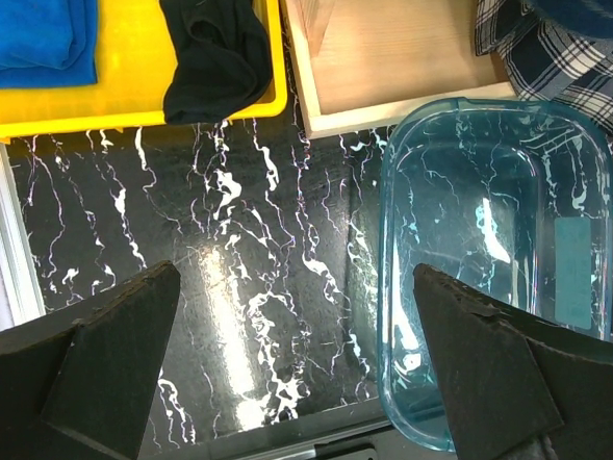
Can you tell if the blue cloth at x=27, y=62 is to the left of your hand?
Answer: Yes.
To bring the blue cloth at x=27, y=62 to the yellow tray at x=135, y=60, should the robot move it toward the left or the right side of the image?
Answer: right
